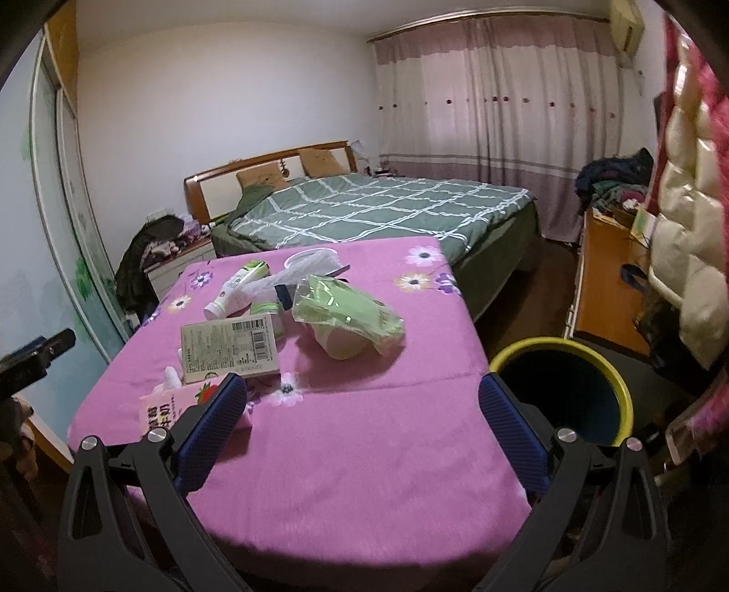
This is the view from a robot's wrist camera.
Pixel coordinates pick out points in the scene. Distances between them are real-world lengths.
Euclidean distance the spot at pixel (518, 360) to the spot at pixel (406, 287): 21.9cm
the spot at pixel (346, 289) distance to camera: 35.2cm
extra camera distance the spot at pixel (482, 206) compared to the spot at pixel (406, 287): 99.0cm
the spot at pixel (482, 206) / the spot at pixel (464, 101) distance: 192.3cm
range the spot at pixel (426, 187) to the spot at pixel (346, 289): 202.0cm
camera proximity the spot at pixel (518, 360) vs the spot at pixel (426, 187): the spot at pixel (518, 360)
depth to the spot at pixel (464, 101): 237.7cm
